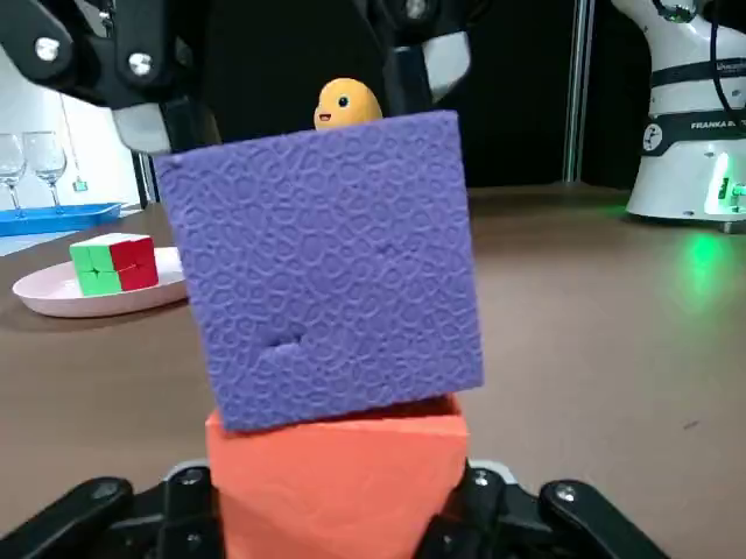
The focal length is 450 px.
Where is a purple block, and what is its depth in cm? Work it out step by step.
Pixel: (324, 241)
Opposite edges: (190, 295), (470, 248)
Size in the image = √((470 − 190)² + (295 − 248)²) = 284 px
True size ≈ 5.4 cm
Distance from the camera = focal length × true size / size in the image = 450 × 5.4 / 284 = 8.6 cm
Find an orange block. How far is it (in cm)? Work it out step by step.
Pixel: (353, 486)
Opposite edges: (219, 491), (461, 475)
Size in the image = √((461 − 219)² + (491 − 475)²) = 243 px
True size ≈ 5.3 cm
Distance from the camera = focal length × true size / size in the image = 450 × 5.3 / 243 = 9.8 cm
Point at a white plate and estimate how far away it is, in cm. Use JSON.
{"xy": [53, 282], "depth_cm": 43.7}
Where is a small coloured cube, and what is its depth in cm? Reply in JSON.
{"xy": [114, 262], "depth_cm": 39.7}
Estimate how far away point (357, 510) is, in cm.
10.0
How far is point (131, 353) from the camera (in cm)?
30.5
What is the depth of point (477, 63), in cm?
118.4
